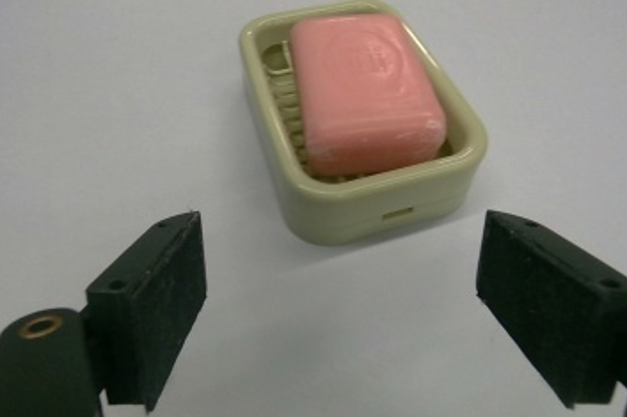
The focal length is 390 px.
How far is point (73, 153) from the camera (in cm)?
19.4
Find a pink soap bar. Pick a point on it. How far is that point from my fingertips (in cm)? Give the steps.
Where the fingertips would meet: pixel (334, 238), depth ~ 11.4 cm
Pink soap bar: pixel (373, 119), depth ~ 14.2 cm
Forward = object depth - fingertip depth = 14.2 - 11.4 = 2.8 cm
Right of the fingertips ~ 1.7 cm
Down from the fingertips ~ -4.2 cm
Total distance = sqrt(forward**2 + right**2 + down**2) = sqrt(2.8**2 + 1.7**2 + (-4.2)**2) = 5.3 cm
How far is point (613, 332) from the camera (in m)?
0.07
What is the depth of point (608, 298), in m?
0.06
